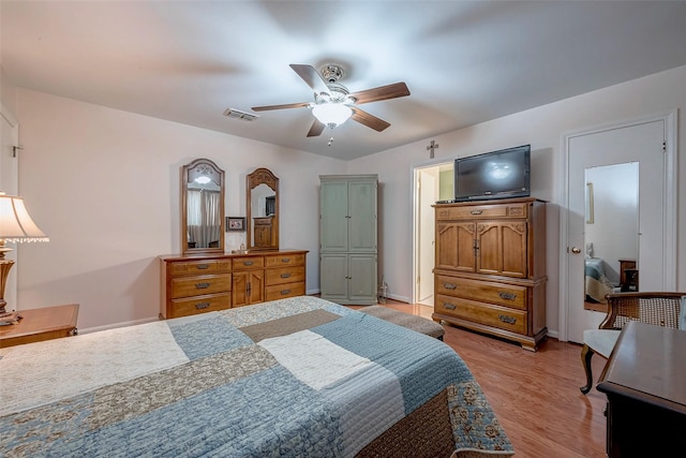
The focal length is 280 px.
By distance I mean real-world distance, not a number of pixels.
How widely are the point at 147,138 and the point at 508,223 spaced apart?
4162mm

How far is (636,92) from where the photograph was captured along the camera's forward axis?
8.02ft

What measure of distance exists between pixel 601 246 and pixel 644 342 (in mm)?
2079

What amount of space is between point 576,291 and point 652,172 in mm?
1241

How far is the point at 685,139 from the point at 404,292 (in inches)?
131

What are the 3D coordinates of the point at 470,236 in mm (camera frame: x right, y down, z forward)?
(1441, 85, 3127)

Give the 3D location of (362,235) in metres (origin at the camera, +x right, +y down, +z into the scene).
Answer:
(0.32, 0.10, 4.42)

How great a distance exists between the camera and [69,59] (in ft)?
6.94

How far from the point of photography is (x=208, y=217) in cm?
369

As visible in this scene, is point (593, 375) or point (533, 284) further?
point (533, 284)

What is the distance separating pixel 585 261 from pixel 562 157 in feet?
3.55

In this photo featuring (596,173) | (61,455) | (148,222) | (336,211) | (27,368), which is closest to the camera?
(61,455)

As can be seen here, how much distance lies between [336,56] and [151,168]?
2.63 metres

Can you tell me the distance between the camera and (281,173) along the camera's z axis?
443 cm

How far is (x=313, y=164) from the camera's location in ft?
15.8

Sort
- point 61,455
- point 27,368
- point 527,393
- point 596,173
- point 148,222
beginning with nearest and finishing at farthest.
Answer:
point 61,455 < point 27,368 < point 527,393 < point 596,173 < point 148,222

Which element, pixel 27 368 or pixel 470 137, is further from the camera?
pixel 470 137

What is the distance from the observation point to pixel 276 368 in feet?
3.44

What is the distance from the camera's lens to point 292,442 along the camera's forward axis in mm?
726

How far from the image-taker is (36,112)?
2672mm

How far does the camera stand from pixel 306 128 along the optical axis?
353 cm

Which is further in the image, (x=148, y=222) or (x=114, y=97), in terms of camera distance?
(x=148, y=222)

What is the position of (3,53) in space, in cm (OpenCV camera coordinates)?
(-251, -130, 204)
